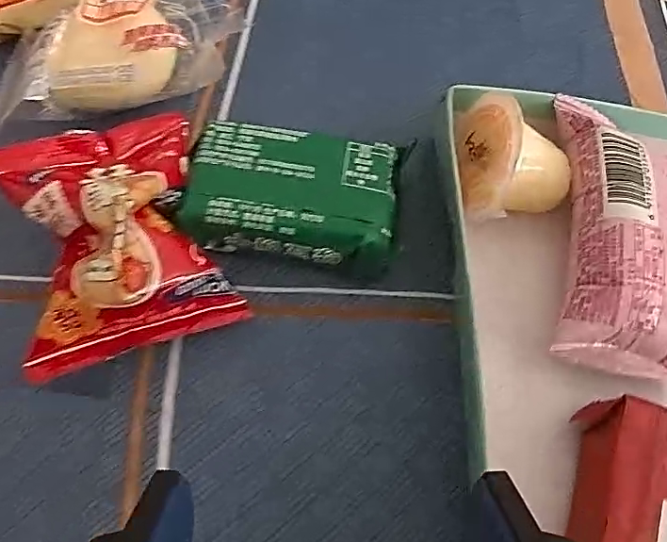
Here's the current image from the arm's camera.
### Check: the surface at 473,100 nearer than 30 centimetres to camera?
Yes

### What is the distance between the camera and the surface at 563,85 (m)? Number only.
0.25

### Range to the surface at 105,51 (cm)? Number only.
19

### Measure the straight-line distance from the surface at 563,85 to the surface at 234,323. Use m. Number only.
0.19

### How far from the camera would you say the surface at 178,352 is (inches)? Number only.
7

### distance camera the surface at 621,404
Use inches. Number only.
6

